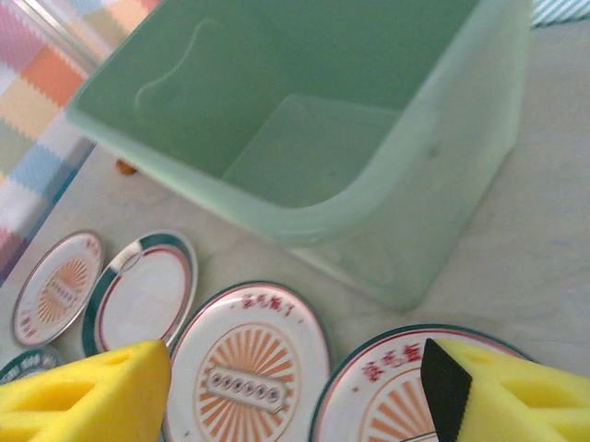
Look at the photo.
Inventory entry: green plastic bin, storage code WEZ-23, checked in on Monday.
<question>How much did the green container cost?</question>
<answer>I can't tell what it cost from this photo.</answer>
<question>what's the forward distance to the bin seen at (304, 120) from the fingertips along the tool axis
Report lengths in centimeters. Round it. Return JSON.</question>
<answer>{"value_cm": 41}</answer>
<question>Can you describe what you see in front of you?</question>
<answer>A pale green plastic bin sits on a light grey surface, with several round discs decorated with sunburst patterns and red lettering in front of it. A colourful checked cloth is at the upper left, and my yellow gripper fingers show at the bottom corners.</answer>
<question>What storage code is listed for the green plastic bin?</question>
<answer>The storage code listed for the green plastic bin is WEZ-23.</answer>
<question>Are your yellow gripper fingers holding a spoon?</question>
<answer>No, there is no spoon between my gripper fingers.</answer>
